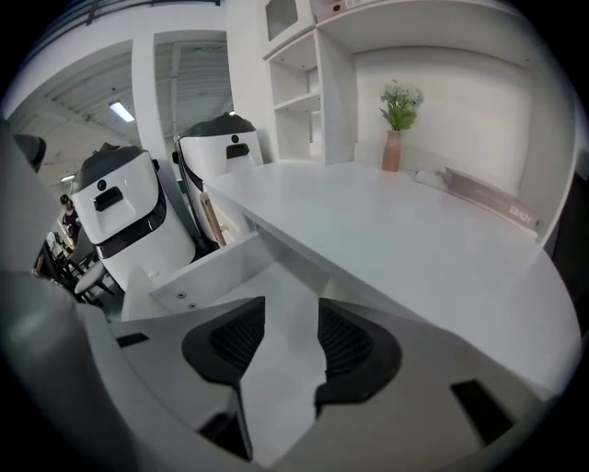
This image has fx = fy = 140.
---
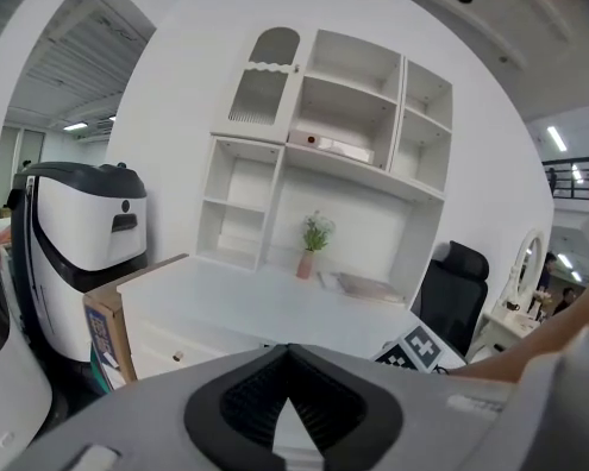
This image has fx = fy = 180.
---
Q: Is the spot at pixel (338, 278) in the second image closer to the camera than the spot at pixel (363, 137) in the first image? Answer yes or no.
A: No
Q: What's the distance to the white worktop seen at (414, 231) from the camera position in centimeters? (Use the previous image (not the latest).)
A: 13.8
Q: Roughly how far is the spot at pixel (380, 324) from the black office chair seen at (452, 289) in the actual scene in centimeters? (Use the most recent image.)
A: 72.0
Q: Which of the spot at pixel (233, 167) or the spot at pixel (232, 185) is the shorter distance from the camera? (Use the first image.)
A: spot at pixel (232, 185)
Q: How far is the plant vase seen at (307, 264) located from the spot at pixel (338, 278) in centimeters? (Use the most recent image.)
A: 18.9
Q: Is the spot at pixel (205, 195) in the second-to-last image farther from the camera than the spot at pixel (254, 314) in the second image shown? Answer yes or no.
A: Yes
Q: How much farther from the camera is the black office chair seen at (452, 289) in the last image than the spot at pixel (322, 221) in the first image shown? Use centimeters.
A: 66.7
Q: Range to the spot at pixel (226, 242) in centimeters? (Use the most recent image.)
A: 93.9
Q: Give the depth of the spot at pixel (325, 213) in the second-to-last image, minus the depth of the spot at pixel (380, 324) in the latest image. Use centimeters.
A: -34.4
